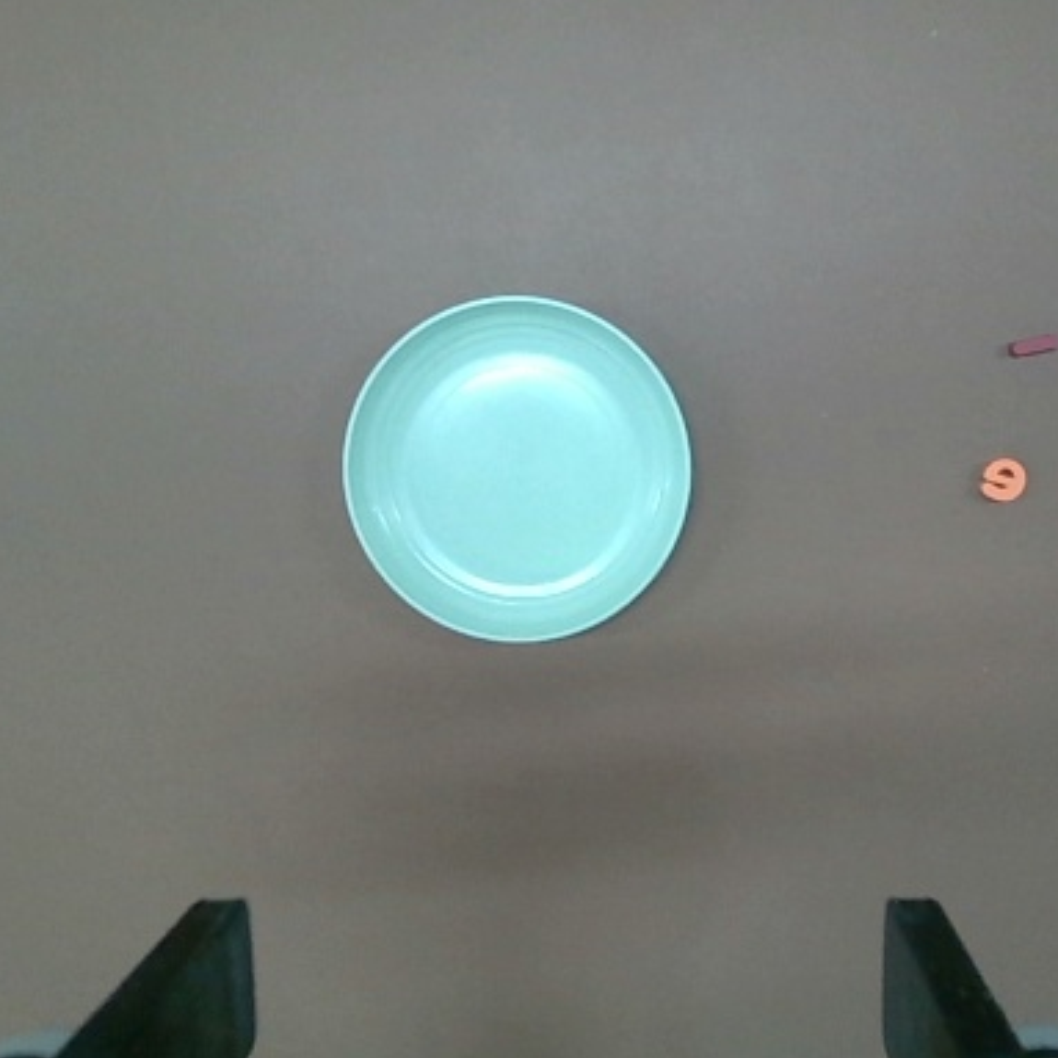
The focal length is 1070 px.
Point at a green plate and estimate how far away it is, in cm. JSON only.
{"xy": [517, 468], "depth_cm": 62.7}
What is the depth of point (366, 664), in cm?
64.6
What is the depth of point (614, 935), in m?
0.671
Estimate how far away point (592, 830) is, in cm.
66.3
